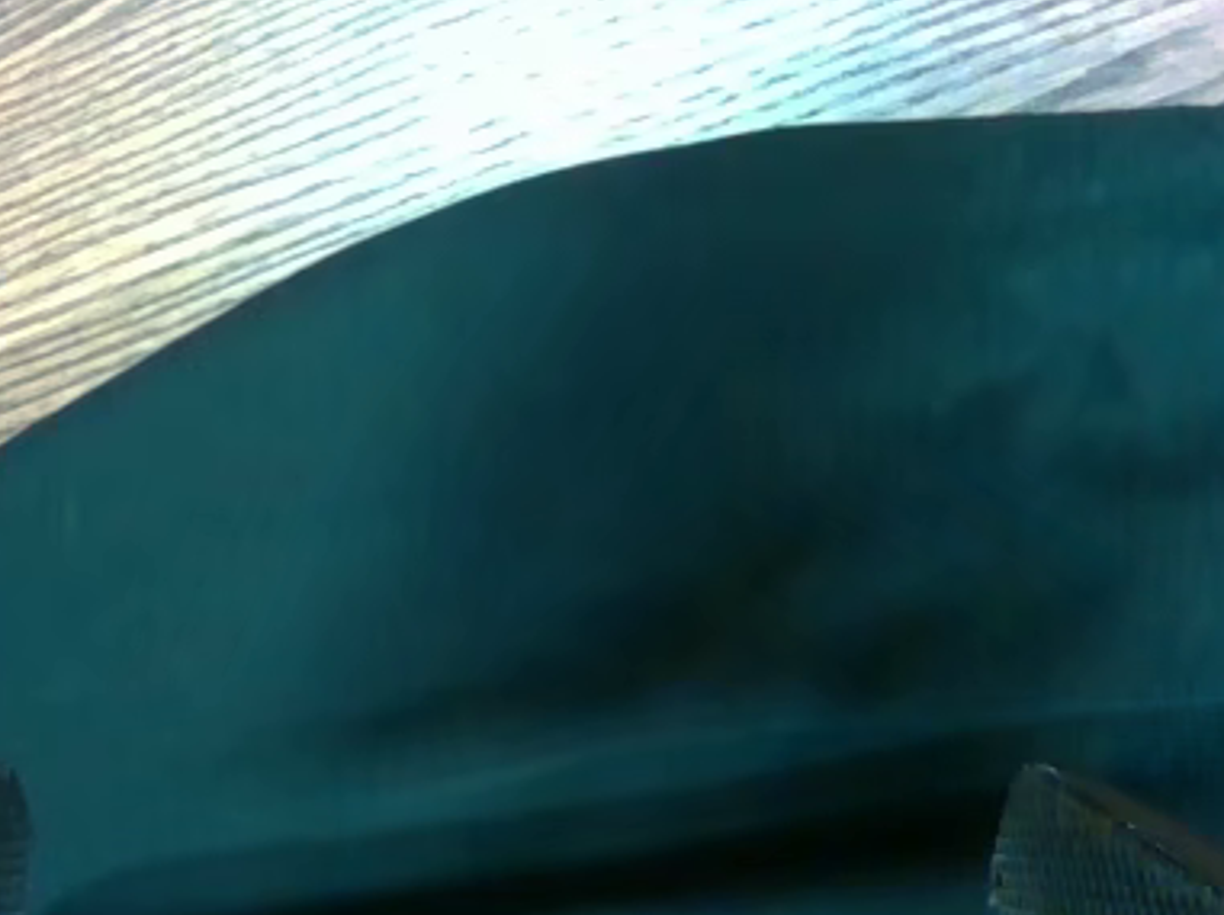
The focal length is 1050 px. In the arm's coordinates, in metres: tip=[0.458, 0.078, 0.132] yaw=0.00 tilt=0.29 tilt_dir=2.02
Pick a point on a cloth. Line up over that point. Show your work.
Cloth: at (811, 470)
Going straight down, the gripper lands at: (593, 500)
Error right in the image ≈ 0.044 m
Error up in the image ≈ 0.008 m
Image right, in the arm's axes = (cos(yaw), sin(yaw)) = (cos(0.00), sin(0.00)) = (1.000, 0.000)
Image up, in the arm's axes = (-sin(yaw), cos(yaw)) = (0.000, 1.000)
Move = error right * image right + error up * image up = 0.044 * (1.000, 0.000) + 0.008 * (0.000, 1.000) = (0.044, 0.008) m
New position = tip + move = (0.458, 0.078) + (0.044, 0.008) = (0.502, 0.086) m
Length of the move = sqrt(0.044^2 + 0.008^2) = 0.045 m
Lined up already (within 0.02 m)? 0.045 >= 0.02, so no
